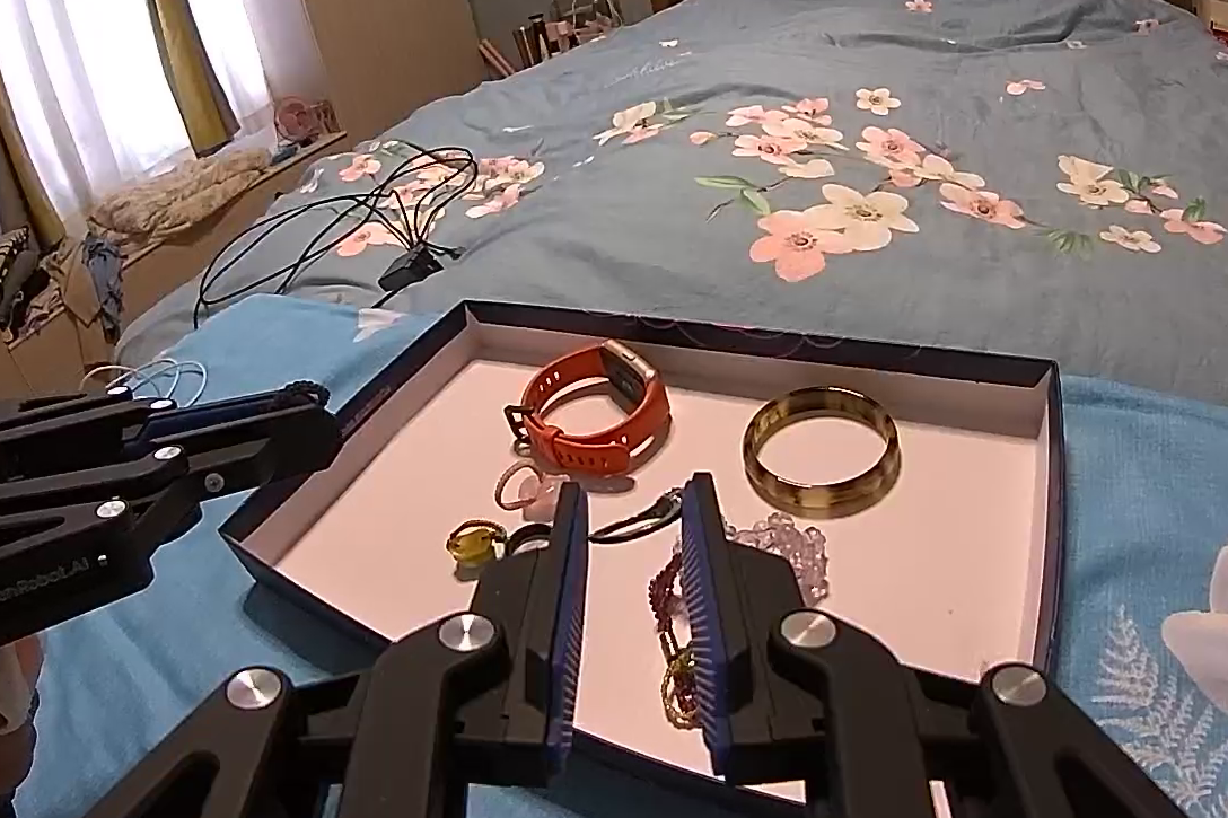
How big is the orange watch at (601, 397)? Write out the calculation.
Real size ≈ 6.1 cm
Edges: (548, 460), (638, 355)
Apparent size = √((638 − 548)² + (460 − 355)²) = 138 px
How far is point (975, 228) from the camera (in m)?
0.526
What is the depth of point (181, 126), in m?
2.130
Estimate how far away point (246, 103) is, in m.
2.339
